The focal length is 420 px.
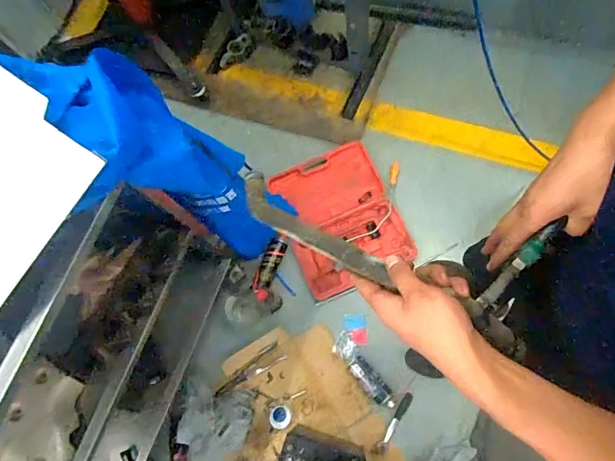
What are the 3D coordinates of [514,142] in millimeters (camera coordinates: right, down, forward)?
(783, -332, 1517)

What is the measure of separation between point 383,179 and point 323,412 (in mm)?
835

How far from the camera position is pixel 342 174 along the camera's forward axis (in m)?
1.527

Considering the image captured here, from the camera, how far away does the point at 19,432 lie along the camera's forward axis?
94.6cm

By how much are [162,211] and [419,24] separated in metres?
1.245

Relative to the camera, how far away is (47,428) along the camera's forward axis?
977 mm

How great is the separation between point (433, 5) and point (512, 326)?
1448 mm

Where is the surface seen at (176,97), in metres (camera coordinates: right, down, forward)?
(-0.508, -0.518, 1.658)

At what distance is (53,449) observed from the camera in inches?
38.28

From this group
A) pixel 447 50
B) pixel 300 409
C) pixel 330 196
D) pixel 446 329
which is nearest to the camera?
pixel 446 329

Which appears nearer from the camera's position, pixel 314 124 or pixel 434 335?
pixel 434 335

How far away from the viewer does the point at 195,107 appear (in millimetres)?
1601

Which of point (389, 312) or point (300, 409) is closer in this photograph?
point (389, 312)

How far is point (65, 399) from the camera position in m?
1.003

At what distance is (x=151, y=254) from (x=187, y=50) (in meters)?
0.929

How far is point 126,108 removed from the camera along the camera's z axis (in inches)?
28.96

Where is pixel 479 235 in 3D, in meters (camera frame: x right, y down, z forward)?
(0.608, 0.016, 1.427)

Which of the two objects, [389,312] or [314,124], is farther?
[314,124]

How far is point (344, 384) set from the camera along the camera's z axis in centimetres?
138.6

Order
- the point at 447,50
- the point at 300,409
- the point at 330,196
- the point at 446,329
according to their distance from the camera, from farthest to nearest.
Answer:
the point at 447,50 → the point at 330,196 → the point at 300,409 → the point at 446,329

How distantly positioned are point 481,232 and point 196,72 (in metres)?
1.269

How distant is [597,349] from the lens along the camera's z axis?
1.203 ft

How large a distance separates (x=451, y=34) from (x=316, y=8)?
56.7 centimetres
